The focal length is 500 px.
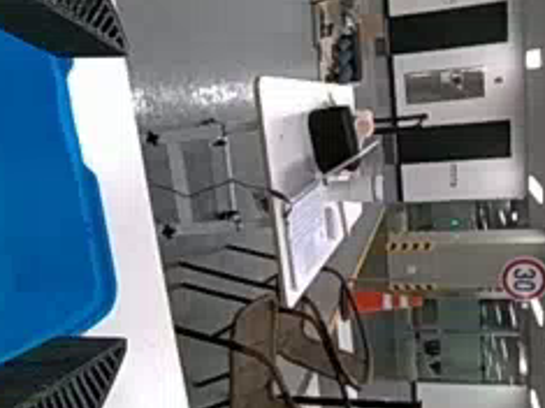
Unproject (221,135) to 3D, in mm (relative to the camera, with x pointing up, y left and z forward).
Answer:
(188, 136, 1384)

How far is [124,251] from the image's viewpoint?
0.584m

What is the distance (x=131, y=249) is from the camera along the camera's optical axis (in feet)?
1.956

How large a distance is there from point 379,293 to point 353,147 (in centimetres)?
364.4

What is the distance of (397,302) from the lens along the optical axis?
5051 mm

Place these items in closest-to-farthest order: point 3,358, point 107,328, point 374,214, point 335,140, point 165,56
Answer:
point 3,358
point 107,328
point 335,140
point 165,56
point 374,214

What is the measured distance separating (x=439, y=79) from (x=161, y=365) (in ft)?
31.297

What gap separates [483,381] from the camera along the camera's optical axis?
9.910 metres

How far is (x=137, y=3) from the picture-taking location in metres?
2.061

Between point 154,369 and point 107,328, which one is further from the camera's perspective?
point 154,369

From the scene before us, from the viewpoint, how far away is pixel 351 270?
6011 millimetres

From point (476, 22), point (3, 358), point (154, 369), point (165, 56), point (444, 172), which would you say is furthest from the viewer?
point (444, 172)

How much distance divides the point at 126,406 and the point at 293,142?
3.178 ft

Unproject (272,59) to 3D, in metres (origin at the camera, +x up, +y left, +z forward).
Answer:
(1.043, -0.006, 3.598)

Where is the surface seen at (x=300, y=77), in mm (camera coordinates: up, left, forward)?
(1060, -239, 4178)

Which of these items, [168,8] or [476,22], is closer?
[168,8]

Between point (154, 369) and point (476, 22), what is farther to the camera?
point (476, 22)

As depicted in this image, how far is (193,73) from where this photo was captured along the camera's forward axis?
8.121 feet

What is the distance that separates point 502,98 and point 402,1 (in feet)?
8.447

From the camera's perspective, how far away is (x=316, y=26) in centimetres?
470.1

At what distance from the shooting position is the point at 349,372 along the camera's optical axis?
2060 mm

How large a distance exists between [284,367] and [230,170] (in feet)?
5.366

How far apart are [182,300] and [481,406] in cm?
938.7
